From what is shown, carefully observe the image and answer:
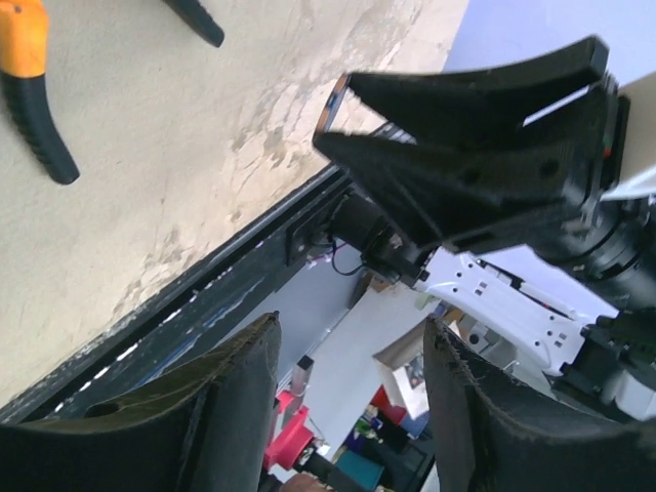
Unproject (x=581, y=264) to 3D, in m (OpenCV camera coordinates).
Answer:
(0.130, 0.010, 0.213)

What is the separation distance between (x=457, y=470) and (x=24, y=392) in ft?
1.053

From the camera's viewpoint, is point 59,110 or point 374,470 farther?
point 374,470

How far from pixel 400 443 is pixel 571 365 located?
98.69 inches

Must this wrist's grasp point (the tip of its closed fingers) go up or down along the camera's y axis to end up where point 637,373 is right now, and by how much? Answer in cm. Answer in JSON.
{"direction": "down", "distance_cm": 5.4}

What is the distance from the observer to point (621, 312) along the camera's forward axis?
9.84 inches

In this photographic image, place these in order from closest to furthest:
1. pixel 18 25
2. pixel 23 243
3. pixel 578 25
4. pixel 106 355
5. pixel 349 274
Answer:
pixel 18 25 < pixel 23 243 < pixel 106 355 < pixel 578 25 < pixel 349 274

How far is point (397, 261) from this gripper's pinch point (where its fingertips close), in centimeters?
37.3

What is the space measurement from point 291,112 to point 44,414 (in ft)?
0.967

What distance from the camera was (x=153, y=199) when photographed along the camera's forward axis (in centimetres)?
30.2

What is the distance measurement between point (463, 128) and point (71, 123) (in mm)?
193

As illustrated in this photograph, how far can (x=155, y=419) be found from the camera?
2.64 inches

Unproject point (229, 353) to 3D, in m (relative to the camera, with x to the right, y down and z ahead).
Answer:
(-0.023, 0.025, 0.107)

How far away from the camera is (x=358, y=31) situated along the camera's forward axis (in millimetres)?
394

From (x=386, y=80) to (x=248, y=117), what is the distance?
14.5 cm

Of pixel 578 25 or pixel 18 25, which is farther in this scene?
pixel 578 25

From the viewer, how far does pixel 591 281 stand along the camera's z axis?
0.729 ft

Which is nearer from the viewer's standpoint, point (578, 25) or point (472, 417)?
point (472, 417)

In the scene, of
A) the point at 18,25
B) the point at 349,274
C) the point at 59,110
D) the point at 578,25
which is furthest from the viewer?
the point at 349,274

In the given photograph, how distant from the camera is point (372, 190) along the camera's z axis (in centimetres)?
22.5

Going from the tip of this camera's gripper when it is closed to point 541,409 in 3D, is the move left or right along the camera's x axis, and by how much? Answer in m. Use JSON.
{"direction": "right", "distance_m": 0.028}

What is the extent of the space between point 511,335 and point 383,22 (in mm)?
356

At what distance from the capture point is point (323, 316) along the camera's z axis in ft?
2.949

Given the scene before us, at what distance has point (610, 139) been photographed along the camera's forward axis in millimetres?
164

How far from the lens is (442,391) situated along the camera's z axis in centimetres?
9.7

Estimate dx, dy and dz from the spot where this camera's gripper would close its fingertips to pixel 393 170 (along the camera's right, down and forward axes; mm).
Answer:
(23, -61, 59)

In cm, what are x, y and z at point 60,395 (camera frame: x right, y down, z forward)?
(-19.2, 10.8, 33.9)
